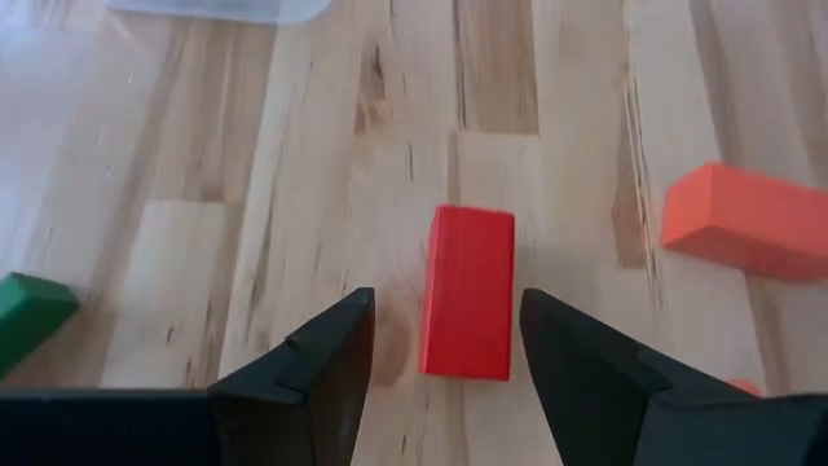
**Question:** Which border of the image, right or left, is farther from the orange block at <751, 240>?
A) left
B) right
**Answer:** A

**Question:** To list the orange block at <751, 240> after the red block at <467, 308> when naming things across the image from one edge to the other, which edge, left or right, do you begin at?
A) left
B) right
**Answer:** A

